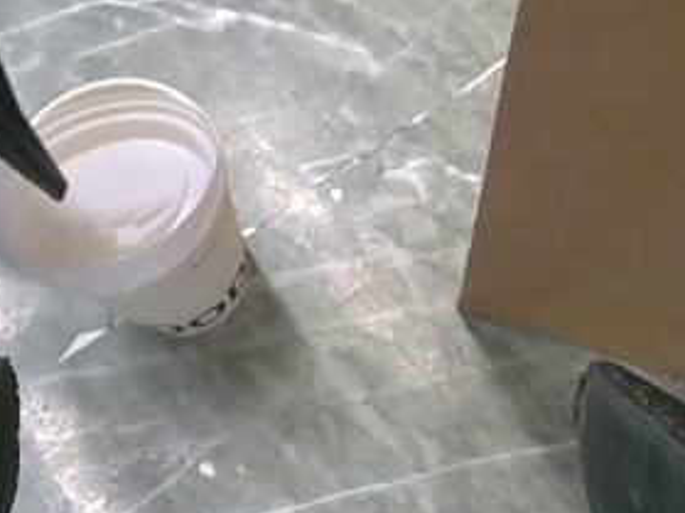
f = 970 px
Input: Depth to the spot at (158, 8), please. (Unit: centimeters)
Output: 51.7 centimeters.
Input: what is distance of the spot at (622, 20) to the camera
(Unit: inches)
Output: 8.0 inches.
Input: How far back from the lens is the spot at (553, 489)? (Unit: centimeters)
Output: 41.0 centimeters.
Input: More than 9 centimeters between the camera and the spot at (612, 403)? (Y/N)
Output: Y.
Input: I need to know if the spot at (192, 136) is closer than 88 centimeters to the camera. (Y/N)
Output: Y.
